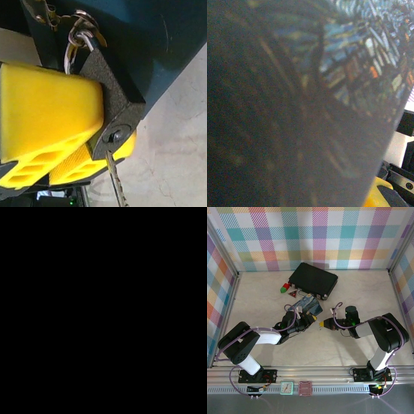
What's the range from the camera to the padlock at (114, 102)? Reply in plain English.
The padlock at (114, 102) sits about 0.098 m away.
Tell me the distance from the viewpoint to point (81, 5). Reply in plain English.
About 0.116 m from the camera.
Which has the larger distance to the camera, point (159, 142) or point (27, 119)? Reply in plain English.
That would be point (159, 142).
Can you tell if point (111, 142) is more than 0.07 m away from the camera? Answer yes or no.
yes
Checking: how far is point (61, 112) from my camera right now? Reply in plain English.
Estimated at 0.102 m.
